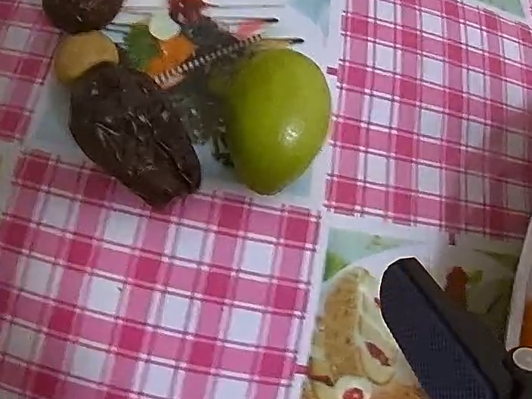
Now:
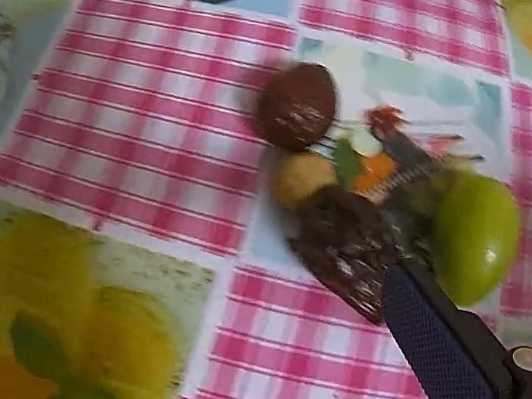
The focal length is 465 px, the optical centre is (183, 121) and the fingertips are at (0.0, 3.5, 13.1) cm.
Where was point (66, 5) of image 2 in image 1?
out of view
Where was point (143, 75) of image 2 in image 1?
out of view
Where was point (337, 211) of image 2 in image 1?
[102, 83]
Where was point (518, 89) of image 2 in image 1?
out of view
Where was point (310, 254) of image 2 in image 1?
[76, 128]
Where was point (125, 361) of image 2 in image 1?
out of view
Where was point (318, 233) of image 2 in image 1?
[79, 104]
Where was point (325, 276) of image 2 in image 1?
[91, 150]
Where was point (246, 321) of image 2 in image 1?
[28, 206]
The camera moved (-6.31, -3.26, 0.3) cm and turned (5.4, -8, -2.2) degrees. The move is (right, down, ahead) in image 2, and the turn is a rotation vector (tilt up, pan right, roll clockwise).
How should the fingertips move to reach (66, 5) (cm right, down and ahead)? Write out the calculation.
Match in image 1: out of view, so can't triangulate
Depth ≈ 26.2 cm
Right of the camera ≈ -6.9 cm
Down from the camera ≈ -6.8 cm
From the fingertips = (right, down, depth) - fingertips = (-6.9, -6.8, 26.2) - (0.0, 3.5, 13.1) = (-6.9, -10.3, 13.1) cm
Between the fingers? no
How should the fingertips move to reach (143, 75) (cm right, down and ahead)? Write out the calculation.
Match in image 1: out of view, so can't triangulate
Depth ≈ 23.3 cm
Right of the camera = (x - centre x) × depth / focal length = (143 - 183) × 23.3 / 465 = -2.0 cm
Down from the camera = (y - centre y) × depth / focal length = (75 - 121) × 23.3 / 465 = -2.3 cm
From the fingertips = (right, down, depth) - fingertips = (-2.0, -2.3, 23.3) - (0.0, 3.5, 13.1) = (-2.0, -5.8, 10.2) cm
Between the fingers? no
